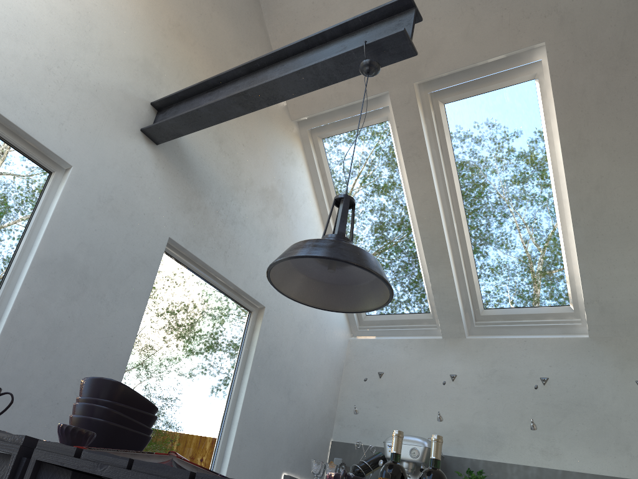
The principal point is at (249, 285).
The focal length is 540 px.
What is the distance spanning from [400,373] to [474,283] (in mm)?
895

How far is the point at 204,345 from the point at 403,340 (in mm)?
1811

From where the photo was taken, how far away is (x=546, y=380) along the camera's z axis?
11.9 feet

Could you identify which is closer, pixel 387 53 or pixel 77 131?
pixel 387 53

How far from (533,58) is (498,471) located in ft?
8.55

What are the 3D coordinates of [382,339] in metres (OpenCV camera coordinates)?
(1.09, 0.44, 4.53)

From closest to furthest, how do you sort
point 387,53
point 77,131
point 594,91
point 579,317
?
point 387,53 < point 77,131 < point 594,91 < point 579,317

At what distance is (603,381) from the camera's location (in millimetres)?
3448

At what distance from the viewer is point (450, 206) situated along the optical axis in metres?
3.91

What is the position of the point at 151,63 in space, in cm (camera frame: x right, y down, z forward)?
(-57, -130, 318)

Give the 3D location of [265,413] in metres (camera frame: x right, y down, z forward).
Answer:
(0.09, 0.88, 3.76)

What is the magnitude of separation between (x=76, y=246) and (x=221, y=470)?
1686mm

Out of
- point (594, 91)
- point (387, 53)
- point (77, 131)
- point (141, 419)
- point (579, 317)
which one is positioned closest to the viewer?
point (141, 419)

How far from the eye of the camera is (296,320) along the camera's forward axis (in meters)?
4.14

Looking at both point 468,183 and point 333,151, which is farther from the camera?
point 333,151

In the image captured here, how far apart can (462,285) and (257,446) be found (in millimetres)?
1932

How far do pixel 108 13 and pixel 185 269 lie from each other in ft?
4.87

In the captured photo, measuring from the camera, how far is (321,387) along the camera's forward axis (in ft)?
14.2

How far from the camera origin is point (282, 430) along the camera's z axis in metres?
3.90

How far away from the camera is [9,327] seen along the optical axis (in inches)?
94.7

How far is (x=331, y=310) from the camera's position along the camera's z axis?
2016mm

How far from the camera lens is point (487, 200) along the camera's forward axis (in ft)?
12.6

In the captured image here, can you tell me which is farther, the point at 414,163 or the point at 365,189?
the point at 365,189
